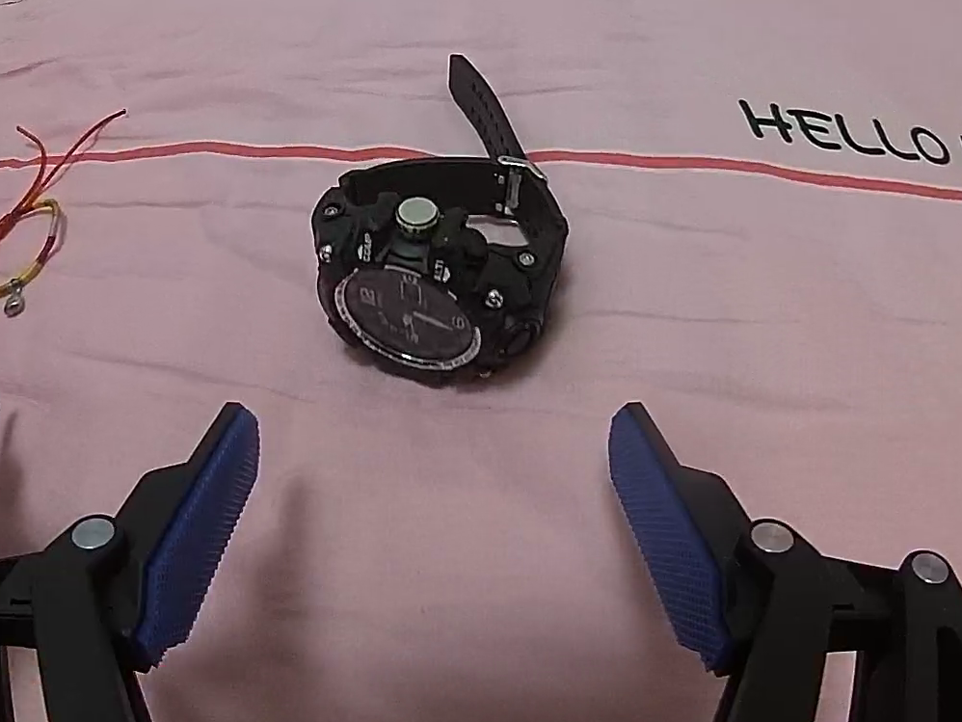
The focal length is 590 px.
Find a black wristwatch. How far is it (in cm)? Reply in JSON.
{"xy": [443, 303], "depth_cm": 13.6}
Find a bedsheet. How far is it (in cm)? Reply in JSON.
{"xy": [872, 164], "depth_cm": 17.9}
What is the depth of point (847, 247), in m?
0.159
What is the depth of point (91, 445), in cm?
14.9
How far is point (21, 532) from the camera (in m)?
0.133
